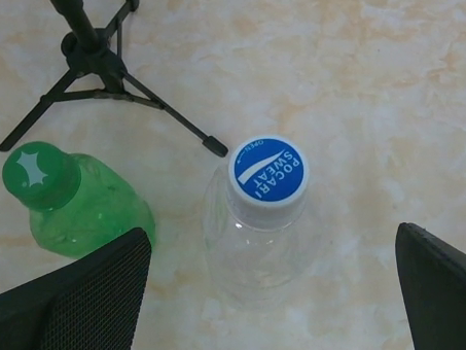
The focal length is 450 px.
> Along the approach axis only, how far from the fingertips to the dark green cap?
Roughly 5 centimeters ahead of the tips.
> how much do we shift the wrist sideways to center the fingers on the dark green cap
Around 11 centimeters left.
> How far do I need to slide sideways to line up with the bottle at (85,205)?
10 centimeters left.
